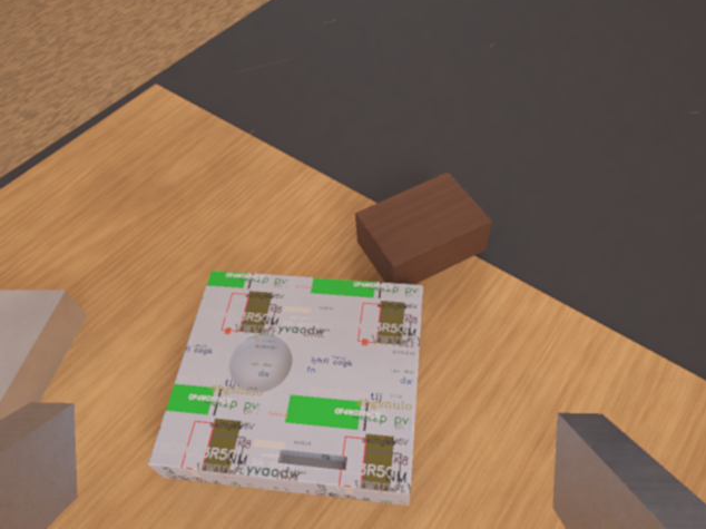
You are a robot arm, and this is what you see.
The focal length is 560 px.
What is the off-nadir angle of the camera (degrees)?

36

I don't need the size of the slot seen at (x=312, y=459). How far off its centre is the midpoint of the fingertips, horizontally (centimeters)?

2.1

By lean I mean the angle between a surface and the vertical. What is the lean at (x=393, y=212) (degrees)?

90

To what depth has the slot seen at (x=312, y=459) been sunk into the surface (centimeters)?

0.6

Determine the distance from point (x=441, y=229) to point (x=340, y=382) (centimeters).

7.8

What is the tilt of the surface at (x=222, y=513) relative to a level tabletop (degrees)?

0

